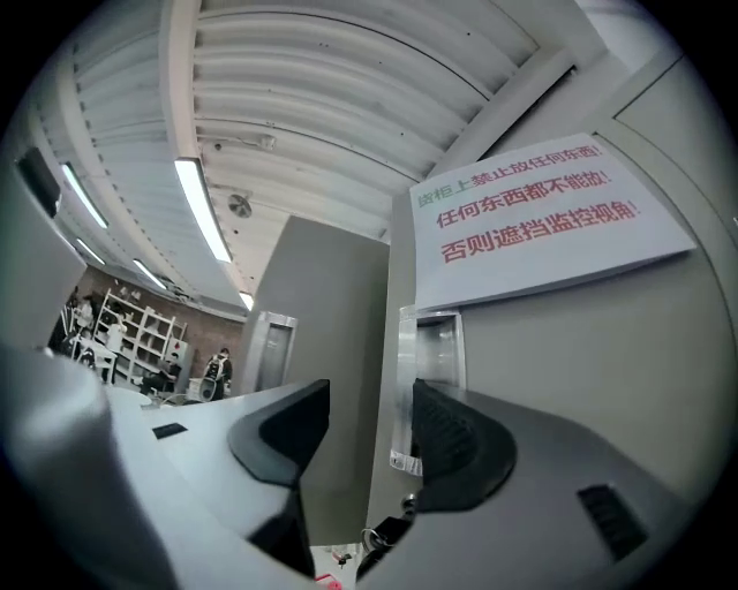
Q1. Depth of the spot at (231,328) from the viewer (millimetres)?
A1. 3958 mm

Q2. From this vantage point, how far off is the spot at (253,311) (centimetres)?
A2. 16.5 cm

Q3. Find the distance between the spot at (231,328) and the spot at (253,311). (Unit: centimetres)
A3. 532.2 cm

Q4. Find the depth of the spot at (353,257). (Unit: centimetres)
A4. 23.8 cm

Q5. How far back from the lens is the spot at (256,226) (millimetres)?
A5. 1628 mm

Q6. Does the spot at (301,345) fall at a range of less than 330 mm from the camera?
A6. Yes

